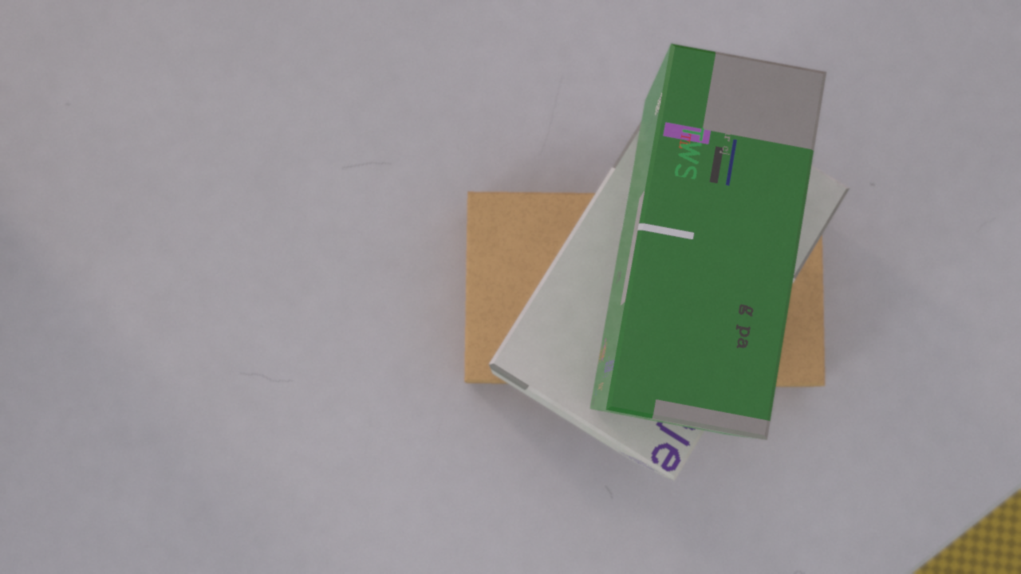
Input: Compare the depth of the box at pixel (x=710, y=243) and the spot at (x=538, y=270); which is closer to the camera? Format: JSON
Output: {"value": "box at pixel (x=710, y=243)"}
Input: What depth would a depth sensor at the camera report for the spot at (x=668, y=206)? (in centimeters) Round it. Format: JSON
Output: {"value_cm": 20}
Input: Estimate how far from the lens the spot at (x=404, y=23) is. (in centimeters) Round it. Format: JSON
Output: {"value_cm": 34}
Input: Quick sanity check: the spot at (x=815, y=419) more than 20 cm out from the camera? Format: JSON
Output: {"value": true}
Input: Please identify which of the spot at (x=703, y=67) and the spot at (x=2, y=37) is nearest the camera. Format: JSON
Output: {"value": "spot at (x=703, y=67)"}
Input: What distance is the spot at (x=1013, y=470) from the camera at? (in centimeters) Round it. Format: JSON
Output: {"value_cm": 33}
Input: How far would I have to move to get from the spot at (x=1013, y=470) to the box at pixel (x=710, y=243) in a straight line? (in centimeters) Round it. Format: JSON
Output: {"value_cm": 18}
